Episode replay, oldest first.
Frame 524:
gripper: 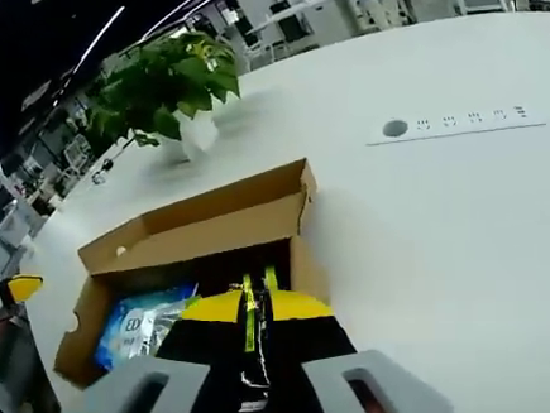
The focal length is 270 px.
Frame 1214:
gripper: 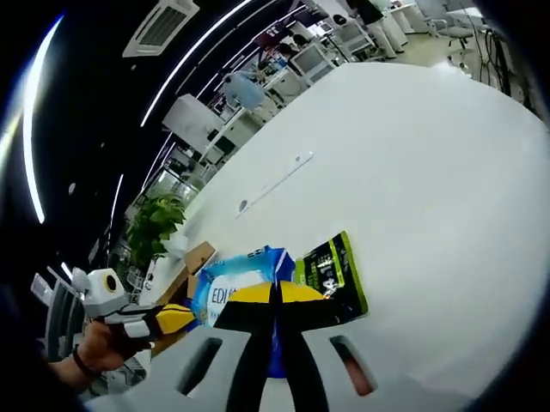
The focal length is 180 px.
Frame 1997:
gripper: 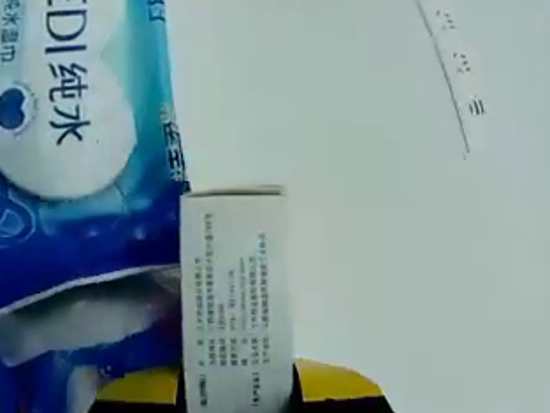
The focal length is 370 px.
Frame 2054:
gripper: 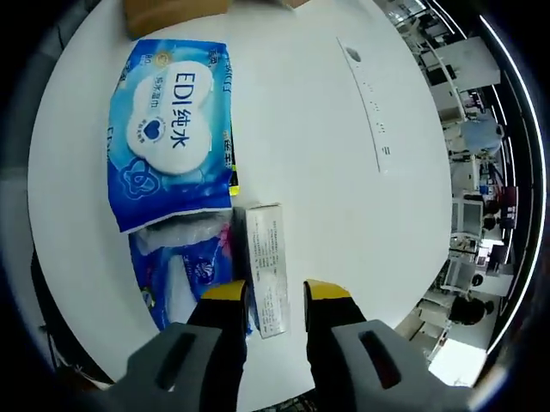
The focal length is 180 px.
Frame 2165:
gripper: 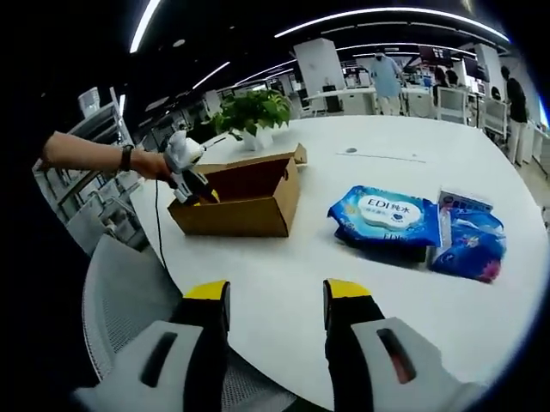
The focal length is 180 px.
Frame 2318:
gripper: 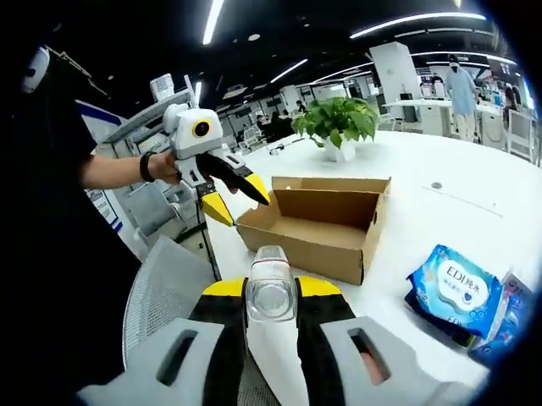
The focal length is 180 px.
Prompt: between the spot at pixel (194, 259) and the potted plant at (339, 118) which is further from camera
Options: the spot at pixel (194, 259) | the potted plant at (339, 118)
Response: the potted plant at (339, 118)

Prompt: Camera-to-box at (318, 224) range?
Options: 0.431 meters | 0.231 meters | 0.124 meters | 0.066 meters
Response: 0.431 meters

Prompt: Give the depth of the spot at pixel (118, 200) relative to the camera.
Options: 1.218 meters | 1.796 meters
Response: 1.796 meters

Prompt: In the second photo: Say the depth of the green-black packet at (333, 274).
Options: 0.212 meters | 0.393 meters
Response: 0.212 meters

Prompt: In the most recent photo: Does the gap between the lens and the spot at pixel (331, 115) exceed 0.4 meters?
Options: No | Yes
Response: Yes

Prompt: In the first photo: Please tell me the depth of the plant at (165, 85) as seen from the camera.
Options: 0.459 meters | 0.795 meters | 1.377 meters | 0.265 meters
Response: 0.459 meters

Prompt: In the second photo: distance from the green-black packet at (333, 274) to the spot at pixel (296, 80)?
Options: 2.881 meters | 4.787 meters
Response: 2.881 meters

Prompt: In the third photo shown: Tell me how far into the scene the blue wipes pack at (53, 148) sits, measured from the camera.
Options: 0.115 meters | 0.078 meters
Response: 0.115 meters

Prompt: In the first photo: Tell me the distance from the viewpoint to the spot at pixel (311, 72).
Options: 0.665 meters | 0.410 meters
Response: 0.665 meters

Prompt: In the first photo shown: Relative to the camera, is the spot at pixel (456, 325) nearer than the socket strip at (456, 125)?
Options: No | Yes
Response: Yes

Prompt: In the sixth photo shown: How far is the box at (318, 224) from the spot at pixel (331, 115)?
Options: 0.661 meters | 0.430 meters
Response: 0.430 meters

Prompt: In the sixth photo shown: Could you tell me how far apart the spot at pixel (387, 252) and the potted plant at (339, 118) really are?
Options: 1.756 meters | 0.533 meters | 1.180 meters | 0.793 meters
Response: 0.533 meters

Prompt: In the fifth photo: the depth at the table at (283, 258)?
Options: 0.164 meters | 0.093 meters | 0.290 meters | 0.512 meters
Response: 0.290 meters

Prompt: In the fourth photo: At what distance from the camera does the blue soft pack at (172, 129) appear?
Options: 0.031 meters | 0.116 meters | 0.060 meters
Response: 0.116 meters

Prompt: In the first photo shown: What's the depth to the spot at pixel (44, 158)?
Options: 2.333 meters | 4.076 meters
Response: 4.076 meters

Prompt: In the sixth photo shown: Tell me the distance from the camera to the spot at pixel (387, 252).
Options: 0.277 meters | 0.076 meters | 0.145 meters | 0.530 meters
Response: 0.277 meters

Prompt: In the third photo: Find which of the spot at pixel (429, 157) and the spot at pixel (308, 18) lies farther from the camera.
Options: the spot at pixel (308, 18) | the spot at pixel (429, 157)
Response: the spot at pixel (429, 157)

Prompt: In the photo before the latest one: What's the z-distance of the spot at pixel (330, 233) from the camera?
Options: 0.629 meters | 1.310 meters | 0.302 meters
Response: 0.302 meters

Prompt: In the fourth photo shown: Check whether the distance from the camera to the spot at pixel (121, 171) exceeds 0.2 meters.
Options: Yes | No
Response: No

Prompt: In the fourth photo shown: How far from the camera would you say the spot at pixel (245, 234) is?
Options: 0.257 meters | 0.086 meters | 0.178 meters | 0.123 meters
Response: 0.123 meters

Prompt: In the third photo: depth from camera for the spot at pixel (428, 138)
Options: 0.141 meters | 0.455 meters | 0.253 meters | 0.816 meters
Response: 0.253 meters

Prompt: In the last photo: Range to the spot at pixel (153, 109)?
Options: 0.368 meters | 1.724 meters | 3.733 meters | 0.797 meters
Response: 1.724 meters

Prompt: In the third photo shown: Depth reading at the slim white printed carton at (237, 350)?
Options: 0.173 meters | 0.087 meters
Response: 0.087 meters

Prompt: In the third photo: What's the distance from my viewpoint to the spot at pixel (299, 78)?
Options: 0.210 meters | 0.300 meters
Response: 0.210 meters

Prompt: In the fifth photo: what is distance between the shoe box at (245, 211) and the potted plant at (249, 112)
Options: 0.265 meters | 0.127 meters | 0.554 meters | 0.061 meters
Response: 0.554 meters

